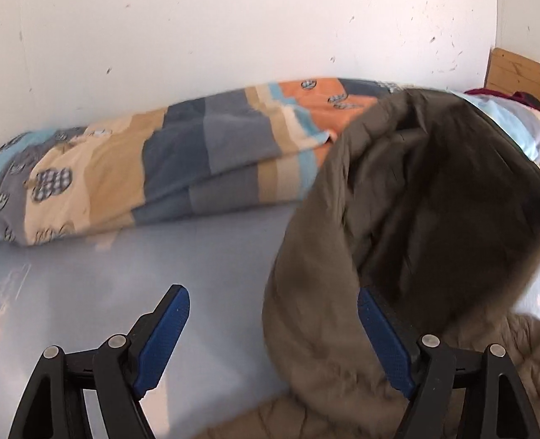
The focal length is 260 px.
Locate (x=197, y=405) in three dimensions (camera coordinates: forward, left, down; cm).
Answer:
(20.4, 7.5, 19.1)

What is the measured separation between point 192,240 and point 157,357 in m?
0.331

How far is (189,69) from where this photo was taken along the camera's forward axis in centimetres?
66.3

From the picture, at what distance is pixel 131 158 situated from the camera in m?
0.378

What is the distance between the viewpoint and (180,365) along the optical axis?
23.9 centimetres

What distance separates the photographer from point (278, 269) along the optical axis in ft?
0.678

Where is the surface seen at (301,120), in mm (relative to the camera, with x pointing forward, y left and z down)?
(436, -57, -179)

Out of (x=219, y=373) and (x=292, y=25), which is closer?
(x=219, y=373)

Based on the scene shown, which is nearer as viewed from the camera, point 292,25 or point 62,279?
point 62,279

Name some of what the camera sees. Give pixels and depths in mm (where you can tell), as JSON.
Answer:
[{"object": "light blue bed sheet", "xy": [130, 274], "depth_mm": 340}, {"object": "olive-brown quilted jacket", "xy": [360, 266]}]

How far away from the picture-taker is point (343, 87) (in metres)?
0.622

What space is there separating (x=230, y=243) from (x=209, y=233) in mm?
43

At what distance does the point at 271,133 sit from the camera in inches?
16.28

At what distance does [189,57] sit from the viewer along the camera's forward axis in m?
0.640

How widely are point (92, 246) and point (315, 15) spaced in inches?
33.77

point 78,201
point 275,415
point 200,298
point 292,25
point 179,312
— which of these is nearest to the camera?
point 179,312

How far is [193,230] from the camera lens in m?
0.407
